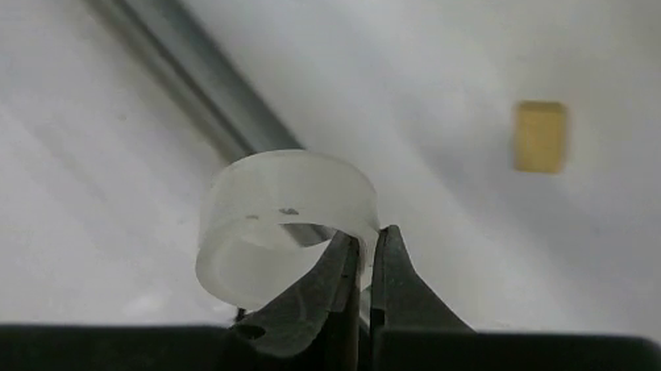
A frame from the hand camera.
Planning a pinch grasp on the tan eraser: how wide is it? Report lengths in mm. Return JSON.
Answer: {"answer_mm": 23}
How much does the tan eraser measure along its longest side? Report lengths in mm. Return JSON.
Answer: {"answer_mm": 34}
please estimate depth for the tan eraser
Report lengths in mm. Return JSON.
Answer: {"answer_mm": 239}
